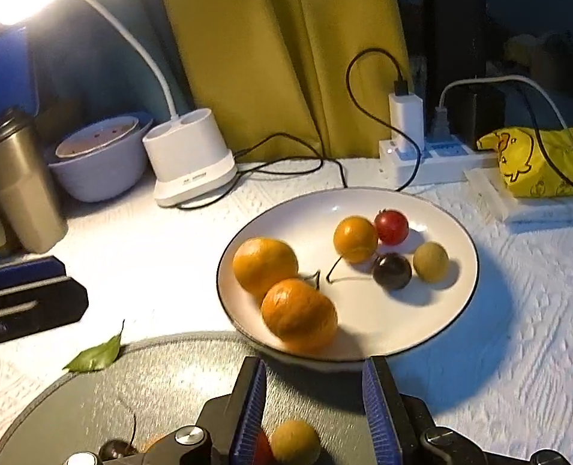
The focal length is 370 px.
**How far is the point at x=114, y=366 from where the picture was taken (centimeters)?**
Around 22.9 centimeters.

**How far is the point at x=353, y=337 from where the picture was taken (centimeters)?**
Around 21.7 centimeters.

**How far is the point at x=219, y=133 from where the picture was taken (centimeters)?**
Around 44.3 centimeters.

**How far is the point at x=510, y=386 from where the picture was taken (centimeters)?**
Around 16.8 centimeters.

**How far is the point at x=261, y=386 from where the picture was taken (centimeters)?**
Around 10.8 centimeters.

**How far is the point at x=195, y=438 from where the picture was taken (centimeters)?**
Around 7.5 centimeters.

